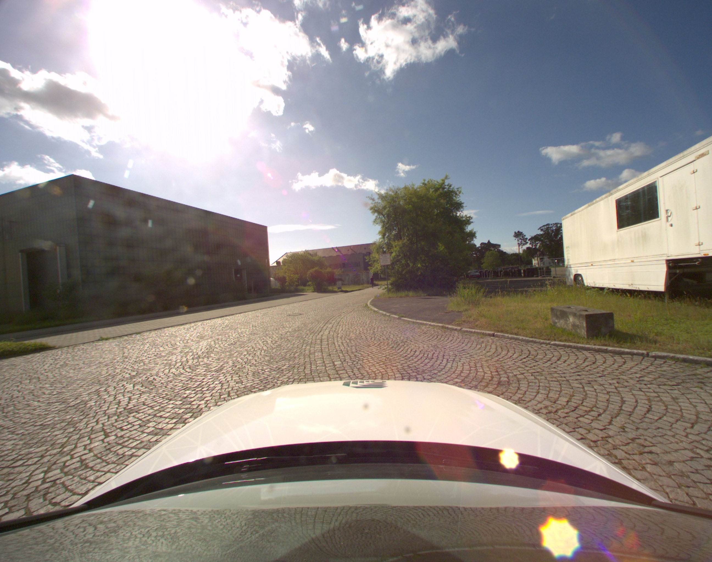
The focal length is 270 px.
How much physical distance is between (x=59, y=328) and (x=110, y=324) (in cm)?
209

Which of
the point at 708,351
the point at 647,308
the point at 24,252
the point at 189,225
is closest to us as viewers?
the point at 708,351

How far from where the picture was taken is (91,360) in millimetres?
6220

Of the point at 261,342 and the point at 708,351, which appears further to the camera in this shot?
the point at 261,342

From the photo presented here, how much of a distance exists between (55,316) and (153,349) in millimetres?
15515

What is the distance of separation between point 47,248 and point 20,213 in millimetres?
5201

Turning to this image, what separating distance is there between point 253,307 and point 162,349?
36.6ft

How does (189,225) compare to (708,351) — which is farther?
(189,225)

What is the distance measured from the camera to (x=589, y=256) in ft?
35.4

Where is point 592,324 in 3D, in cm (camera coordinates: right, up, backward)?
(434, -84, -501)

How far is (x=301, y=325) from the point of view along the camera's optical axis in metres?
9.36

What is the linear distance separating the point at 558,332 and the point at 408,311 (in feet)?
17.6

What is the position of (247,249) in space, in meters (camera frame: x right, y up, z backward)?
(-15.74, 4.15, -37.13)

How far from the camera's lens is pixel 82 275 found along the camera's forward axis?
20.0 metres

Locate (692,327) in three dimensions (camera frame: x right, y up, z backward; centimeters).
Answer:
(589, -85, -474)

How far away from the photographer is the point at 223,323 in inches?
431

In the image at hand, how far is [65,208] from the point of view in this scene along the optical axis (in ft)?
66.6

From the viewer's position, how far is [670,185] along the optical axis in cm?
655

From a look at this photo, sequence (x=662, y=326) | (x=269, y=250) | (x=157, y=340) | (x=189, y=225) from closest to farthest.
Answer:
(x=662, y=326) < (x=157, y=340) < (x=189, y=225) < (x=269, y=250)

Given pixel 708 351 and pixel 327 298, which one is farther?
pixel 327 298

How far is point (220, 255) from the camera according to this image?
32523 mm

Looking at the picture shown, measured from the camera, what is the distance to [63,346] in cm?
798

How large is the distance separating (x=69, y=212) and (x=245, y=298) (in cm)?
1410
